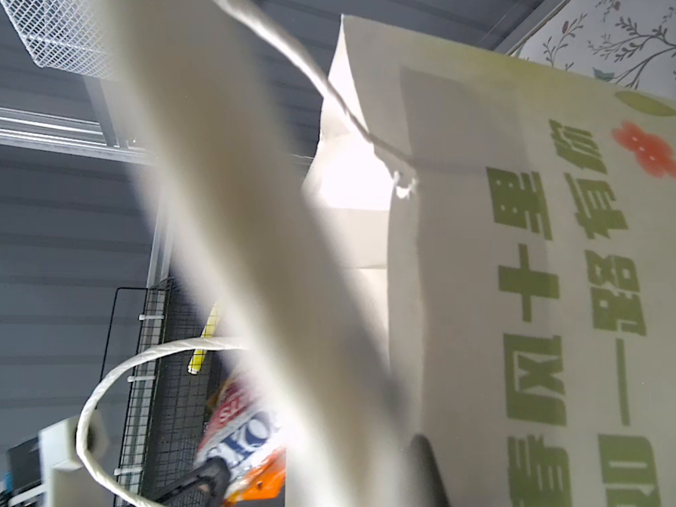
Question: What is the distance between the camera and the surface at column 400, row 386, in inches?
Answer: Maybe 3.7in.

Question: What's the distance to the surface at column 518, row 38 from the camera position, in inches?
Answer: Somewhere near 18.8in.

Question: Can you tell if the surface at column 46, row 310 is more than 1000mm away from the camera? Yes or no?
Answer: no

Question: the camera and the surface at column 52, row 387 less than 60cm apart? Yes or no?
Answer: no

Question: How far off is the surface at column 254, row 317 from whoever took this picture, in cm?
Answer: Its depth is about 9.7cm.

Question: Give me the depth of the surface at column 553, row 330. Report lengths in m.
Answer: Maybe 0.109m.

